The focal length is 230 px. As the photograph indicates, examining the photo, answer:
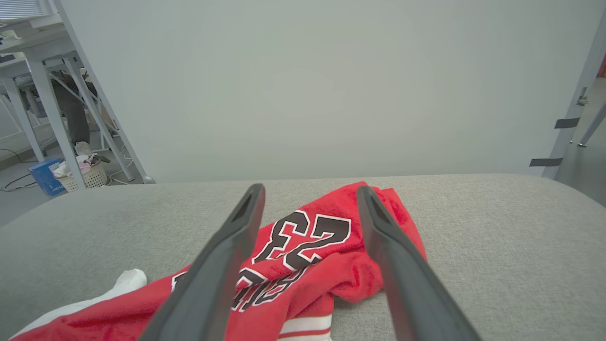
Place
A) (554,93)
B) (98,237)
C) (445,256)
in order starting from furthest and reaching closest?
(554,93) > (98,237) > (445,256)

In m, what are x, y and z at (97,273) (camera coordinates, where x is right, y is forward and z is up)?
(-0.255, 0.280, -0.128)

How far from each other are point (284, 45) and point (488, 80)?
0.425m

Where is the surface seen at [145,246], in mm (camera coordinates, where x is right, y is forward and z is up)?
(-212, 310, -104)

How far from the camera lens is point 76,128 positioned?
1882mm

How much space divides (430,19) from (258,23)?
342mm

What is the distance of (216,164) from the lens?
0.720 m

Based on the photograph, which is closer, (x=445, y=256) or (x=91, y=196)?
(x=445, y=256)

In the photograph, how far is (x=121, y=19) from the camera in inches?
21.65

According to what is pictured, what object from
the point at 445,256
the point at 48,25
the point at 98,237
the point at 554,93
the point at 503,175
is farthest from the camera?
the point at 48,25

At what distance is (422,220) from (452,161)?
0.341 metres

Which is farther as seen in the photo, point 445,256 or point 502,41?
point 502,41

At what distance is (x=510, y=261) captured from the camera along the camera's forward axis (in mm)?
227

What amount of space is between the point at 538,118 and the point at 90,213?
90.3 centimetres

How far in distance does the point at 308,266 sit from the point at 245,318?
0.070m

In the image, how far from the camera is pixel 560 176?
1.674ft

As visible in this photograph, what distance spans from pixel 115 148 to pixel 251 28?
4.277ft

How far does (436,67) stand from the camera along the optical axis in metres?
0.461

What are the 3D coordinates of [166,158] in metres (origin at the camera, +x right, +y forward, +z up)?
(-0.446, 0.760, 0.038)

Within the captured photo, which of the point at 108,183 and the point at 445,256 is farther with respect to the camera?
the point at 108,183

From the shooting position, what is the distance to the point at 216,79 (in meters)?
0.578

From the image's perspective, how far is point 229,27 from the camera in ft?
1.665

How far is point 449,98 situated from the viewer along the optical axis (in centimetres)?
48.6
